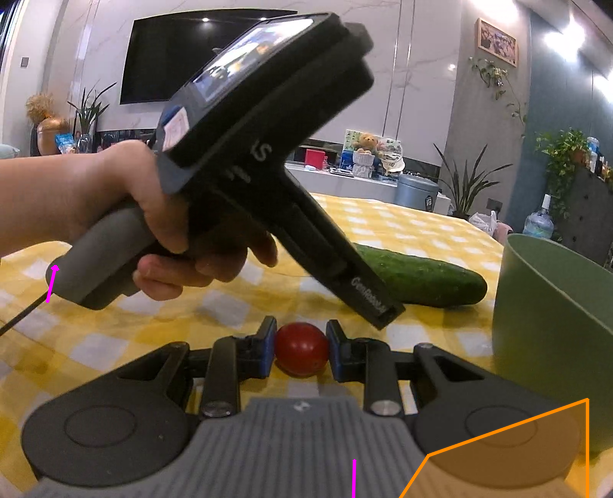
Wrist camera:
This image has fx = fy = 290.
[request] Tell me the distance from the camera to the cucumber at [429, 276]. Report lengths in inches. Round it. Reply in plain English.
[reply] In camera coordinates, the cucumber at [429, 276] has a depth of 8 inches.
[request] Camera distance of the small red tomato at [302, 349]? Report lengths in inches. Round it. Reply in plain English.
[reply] The small red tomato at [302, 349] appears at a camera distance of 4 inches.
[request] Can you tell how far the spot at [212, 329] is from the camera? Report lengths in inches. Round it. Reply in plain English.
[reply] Seen from the camera, the spot at [212, 329] lies at a depth of 6 inches.
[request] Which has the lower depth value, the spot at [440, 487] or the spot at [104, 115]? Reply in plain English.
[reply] Weighing the spot at [440, 487] against the spot at [104, 115] for camera distance, the nearer is the spot at [440, 487].
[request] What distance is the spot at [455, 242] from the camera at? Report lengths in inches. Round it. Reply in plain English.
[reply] From where the picture was taken, the spot at [455, 242] is about 16 inches away.
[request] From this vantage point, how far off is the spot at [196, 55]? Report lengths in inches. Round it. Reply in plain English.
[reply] The distance from the camera to the spot at [196, 55] comes out to 57 inches.
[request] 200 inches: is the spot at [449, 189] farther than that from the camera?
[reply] No.
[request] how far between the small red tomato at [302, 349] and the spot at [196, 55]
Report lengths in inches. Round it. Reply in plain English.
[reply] distance from the small red tomato at [302, 349] to the spot at [196, 55] is roughly 80 inches
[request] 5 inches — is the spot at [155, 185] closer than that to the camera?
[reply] Yes.
